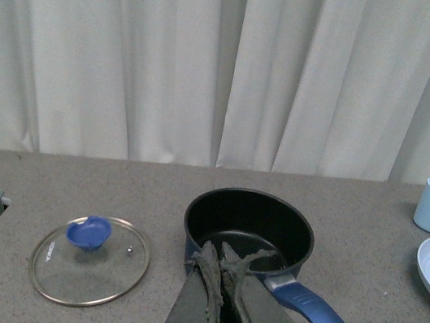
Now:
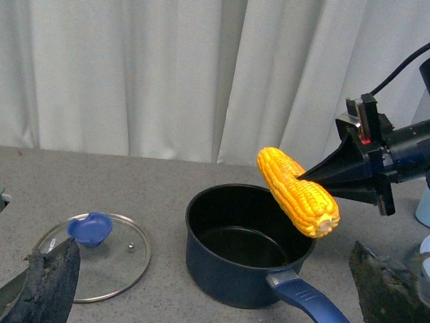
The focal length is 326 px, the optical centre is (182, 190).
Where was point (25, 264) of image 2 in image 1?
[24, 267]
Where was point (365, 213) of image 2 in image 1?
[363, 217]
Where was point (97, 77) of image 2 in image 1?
[97, 81]
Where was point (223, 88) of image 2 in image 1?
[221, 92]
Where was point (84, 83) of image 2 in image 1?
[84, 87]
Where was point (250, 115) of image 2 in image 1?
[249, 120]
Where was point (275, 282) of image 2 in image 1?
[274, 286]
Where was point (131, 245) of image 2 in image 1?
[130, 248]
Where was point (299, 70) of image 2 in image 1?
[297, 75]
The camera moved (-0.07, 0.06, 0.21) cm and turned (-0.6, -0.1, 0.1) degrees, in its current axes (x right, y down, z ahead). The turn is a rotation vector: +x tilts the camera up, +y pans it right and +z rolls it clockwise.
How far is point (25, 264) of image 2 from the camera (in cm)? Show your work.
Match in image 1: (24, 267)
Lens distortion: small
Corrected for the turn = (24, 267) rotated by (0.6, 0.1, -0.1) degrees = (25, 264)
Parallax in x = 25 − 25 = 0 px, too small to triangulate
Depth by eye ≈ 45.7 cm
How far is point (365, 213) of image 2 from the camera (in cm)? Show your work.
Match in image 1: (363, 217)
Lens distortion: small
Corrected for the turn = (363, 217) rotated by (0.6, 0.1, -0.1) degrees = (364, 213)
Parallax in x = 364 − 365 = -1 px, too small to triangulate
Depth by eye ≈ 60.9 cm
